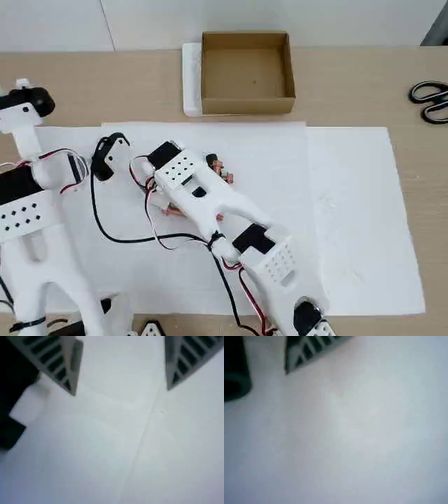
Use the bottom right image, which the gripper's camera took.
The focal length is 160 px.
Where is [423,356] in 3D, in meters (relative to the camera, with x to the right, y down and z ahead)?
(0.081, -0.055, 0.145)

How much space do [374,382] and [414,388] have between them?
0.040 meters

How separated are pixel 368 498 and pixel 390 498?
0.024 meters

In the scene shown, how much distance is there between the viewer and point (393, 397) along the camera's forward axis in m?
0.152

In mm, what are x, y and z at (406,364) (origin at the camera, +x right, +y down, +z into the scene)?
(66, -48, 145)

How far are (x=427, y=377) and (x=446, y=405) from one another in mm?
37

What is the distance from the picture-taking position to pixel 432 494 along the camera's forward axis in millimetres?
184

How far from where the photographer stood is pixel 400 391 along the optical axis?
15.1 centimetres

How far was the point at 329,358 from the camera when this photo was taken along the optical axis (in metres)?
0.138

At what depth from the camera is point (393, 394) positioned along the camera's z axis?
0.151 m

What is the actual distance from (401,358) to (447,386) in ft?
0.182

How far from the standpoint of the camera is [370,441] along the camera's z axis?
16.1 centimetres

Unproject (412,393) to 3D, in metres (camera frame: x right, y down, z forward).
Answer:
(0.075, -0.023, 0.153)

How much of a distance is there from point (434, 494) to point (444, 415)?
0.311 ft

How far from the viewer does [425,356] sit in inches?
5.72

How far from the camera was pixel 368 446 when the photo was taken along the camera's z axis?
16.2 centimetres

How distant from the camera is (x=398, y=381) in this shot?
0.148 m
